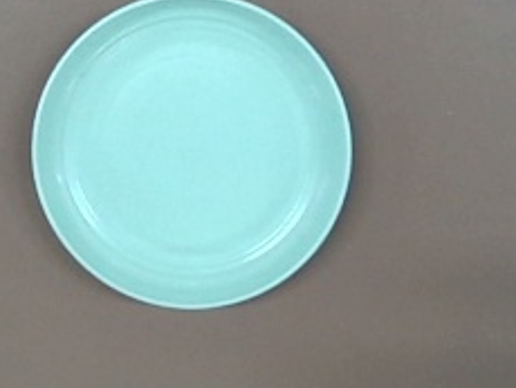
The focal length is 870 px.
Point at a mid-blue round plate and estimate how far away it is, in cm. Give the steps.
Position in the image: (194, 119)
Opposite edges: (32, 151), (351, 151)
Size in pixels = 351 - 32 = 319 px
Physical size ~ 19.8 cm
Depth = focal length * physical size / size in pixels = 870 * 19.8 / 319 = 54.0 cm
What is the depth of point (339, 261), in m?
0.572
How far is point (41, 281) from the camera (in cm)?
58.1
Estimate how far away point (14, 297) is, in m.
0.583
